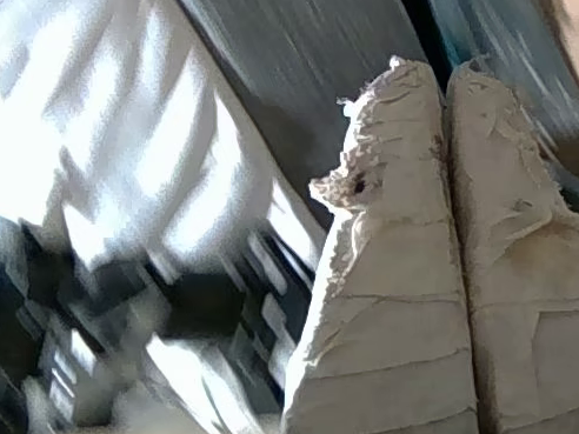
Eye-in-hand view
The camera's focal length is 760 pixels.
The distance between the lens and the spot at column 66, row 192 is 82 cm.
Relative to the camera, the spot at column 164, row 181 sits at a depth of 84 cm.
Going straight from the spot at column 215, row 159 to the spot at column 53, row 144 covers 17 cm.
